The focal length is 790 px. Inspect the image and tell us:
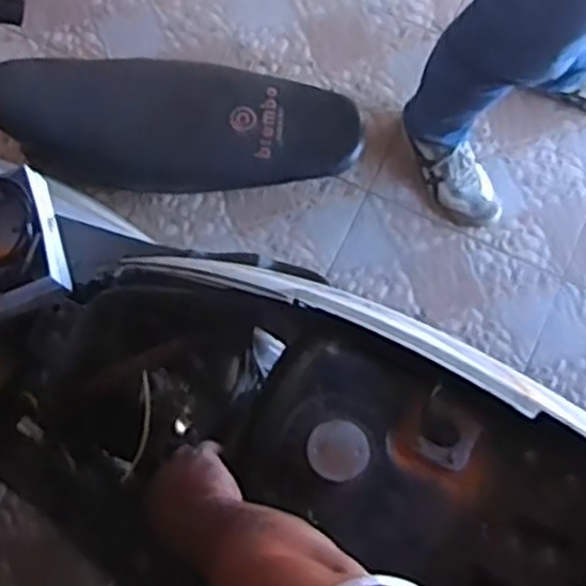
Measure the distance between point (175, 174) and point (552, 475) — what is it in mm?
1001

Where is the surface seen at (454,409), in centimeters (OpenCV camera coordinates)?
(14.6, 10.7, 76.2)

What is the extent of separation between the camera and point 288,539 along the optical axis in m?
0.476

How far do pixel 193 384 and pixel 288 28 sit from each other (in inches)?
40.69

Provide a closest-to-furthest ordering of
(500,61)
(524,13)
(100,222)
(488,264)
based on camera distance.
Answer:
1. (524,13)
2. (500,61)
3. (100,222)
4. (488,264)

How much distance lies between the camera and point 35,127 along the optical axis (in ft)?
5.005

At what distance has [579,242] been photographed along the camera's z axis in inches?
67.56

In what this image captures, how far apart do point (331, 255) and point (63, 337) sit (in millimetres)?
775

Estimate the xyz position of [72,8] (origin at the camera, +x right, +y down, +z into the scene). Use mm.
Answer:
(-506, -655, 1739)

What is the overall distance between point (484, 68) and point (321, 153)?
1.227ft

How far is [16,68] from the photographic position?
1.460m

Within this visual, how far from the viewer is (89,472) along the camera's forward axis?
890mm

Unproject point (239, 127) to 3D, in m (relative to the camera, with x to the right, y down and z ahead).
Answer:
(-0.103, -0.314, 1.484)

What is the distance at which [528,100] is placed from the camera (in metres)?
1.812

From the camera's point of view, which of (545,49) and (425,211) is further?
(425,211)

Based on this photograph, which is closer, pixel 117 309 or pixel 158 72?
pixel 117 309

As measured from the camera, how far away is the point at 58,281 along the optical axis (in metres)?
1.190

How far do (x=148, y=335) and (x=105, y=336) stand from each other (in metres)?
0.059

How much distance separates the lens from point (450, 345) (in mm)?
810

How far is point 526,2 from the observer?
1.054 meters

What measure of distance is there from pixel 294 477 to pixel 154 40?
1266 millimetres

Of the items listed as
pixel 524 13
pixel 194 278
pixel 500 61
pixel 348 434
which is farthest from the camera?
pixel 500 61

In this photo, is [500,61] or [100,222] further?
[100,222]
